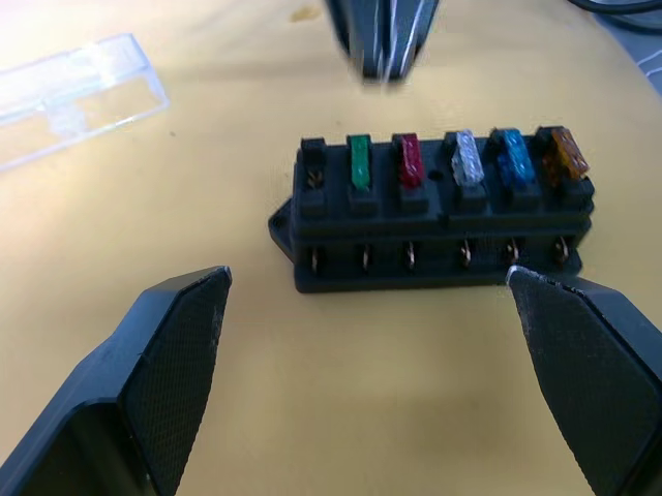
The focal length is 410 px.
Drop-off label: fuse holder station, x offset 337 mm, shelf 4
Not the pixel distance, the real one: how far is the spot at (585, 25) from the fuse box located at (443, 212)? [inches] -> roughly 7.8in
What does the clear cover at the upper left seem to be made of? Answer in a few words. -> Transparent plastic
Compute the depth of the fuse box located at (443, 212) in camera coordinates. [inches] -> roughly 5.0in
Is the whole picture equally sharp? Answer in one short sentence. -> No, parts of it are blurry, such as the dark object at the top edge.
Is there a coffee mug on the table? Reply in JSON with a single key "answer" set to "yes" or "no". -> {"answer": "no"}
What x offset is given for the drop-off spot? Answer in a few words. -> 337 mm
